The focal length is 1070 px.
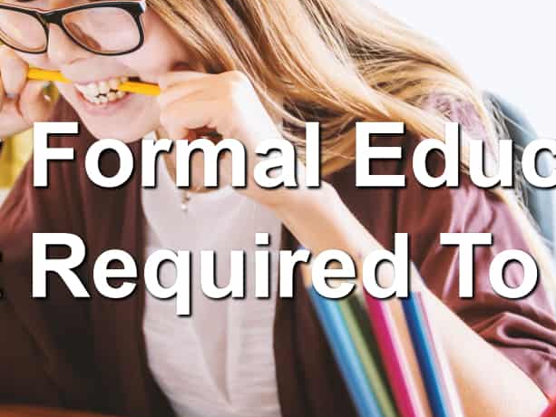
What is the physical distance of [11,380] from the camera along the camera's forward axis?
1.22 metres

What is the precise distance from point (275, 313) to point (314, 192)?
1.05 ft

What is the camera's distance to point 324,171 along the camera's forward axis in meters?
1.19

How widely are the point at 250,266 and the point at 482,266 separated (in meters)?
0.31

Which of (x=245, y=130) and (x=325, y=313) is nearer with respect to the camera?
(x=325, y=313)

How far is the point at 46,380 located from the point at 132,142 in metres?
0.32

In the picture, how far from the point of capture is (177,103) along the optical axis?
3.12ft

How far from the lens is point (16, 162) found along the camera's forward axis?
2.28 metres

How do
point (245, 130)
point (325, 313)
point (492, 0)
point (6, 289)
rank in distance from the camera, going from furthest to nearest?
point (492, 0)
point (6, 289)
point (245, 130)
point (325, 313)

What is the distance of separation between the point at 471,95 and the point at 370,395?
85cm

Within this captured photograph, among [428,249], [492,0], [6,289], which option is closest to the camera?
[428,249]

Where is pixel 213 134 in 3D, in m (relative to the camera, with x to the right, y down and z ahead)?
(-0.07, -0.08, 1.11)

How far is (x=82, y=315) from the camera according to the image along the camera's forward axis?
1.37 meters

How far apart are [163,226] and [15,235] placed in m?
0.20

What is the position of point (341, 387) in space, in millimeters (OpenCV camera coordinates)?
(71, 199, 1185)

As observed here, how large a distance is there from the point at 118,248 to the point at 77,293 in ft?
0.27

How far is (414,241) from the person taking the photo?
1118 mm

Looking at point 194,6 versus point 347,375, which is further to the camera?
point 194,6

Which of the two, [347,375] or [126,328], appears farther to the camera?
[126,328]

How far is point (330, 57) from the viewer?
1142 mm

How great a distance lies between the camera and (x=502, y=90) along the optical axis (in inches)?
71.7

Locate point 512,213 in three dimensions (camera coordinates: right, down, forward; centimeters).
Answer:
(25, 1, 114)

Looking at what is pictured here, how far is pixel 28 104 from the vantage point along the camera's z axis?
1.23 metres
